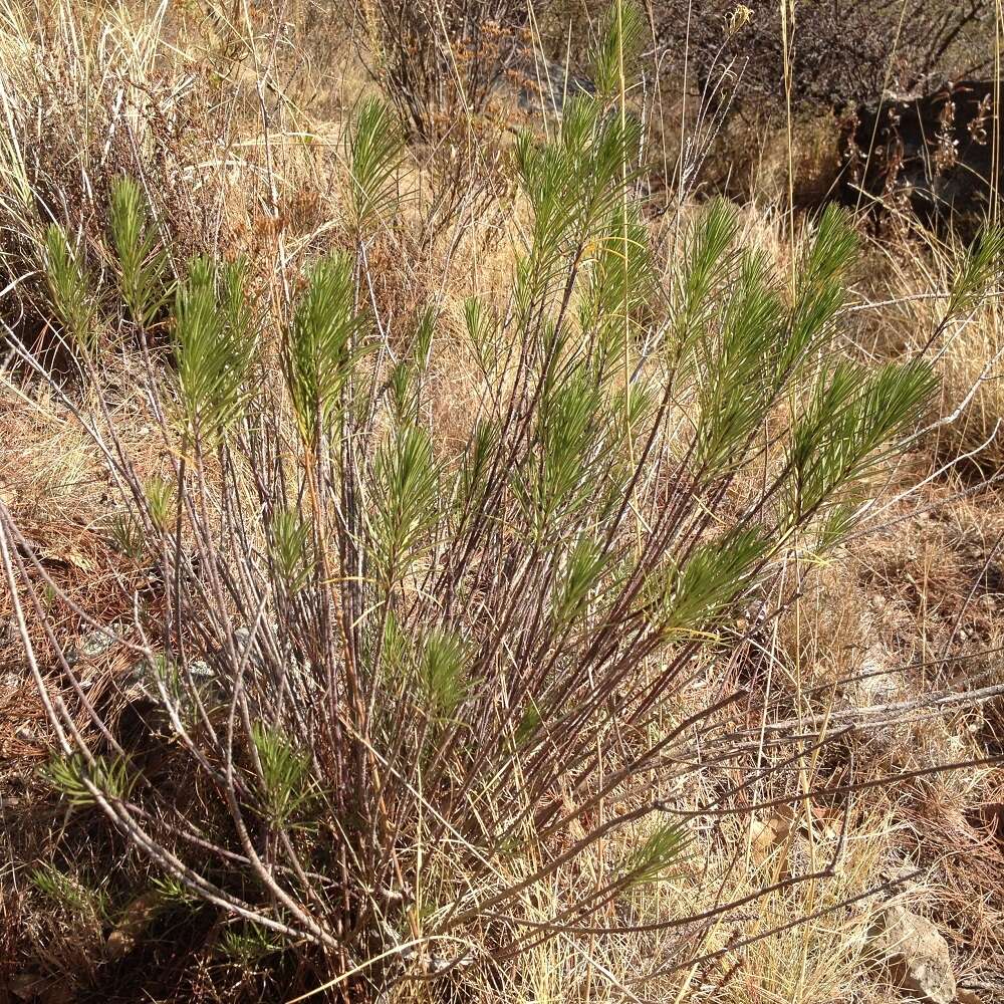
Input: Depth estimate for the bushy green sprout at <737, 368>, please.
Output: Around 1.22 m.
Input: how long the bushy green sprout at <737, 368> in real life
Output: That's around 0.19 m.
